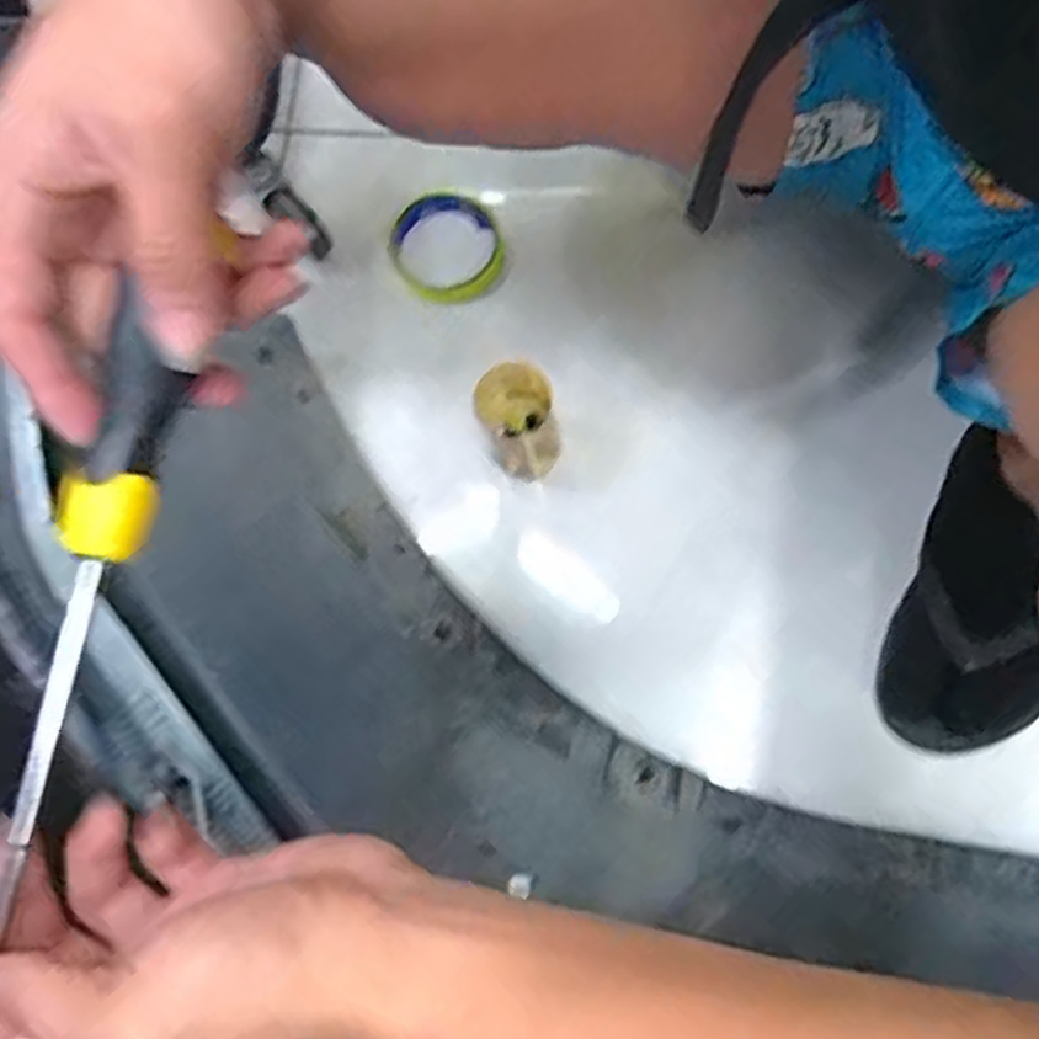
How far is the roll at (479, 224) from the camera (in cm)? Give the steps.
Edge pixels: (387, 249), (506, 250)
Actual size ≈ 9.1 cm
Size in the image = sqrt((506 - 387)^2 + (250 - 249)^2) = 119 px
Focal length ≈ 930 px
Depth = focal length * actual size / size in the image = 930 * 9.1 / 119 = 71.1 cm
